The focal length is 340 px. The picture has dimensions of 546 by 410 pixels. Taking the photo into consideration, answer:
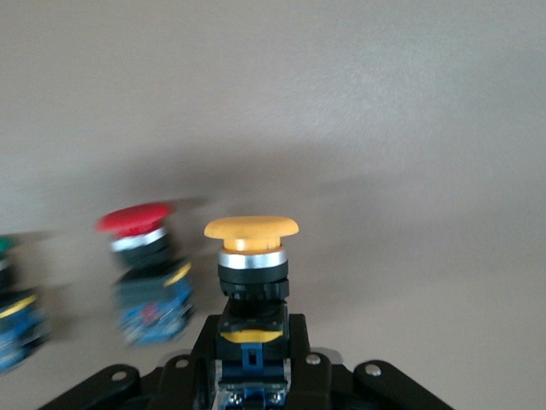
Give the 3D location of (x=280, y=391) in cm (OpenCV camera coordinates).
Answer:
(0.3, 7.4, 13.5)

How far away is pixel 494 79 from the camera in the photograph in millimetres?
197

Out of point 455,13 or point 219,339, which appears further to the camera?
point 455,13

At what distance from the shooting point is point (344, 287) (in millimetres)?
224

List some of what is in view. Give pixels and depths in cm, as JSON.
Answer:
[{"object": "yellow cap", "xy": [251, 228], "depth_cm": 13.6}]

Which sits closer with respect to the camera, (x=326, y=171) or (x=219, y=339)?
(x=219, y=339)

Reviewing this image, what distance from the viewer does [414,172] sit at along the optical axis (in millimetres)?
209

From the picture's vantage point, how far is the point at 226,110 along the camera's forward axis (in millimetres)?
205

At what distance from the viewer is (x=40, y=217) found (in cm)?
22.1

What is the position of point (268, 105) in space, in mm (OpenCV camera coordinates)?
(-3, -59, 204)

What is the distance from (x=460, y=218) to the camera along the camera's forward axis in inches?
8.39

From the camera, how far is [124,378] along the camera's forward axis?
107mm

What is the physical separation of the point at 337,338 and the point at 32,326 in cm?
20.0

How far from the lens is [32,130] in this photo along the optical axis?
211 mm

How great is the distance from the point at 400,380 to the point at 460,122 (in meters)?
0.161

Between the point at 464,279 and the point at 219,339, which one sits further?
the point at 464,279

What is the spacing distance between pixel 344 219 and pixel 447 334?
10.8cm

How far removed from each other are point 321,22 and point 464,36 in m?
0.082
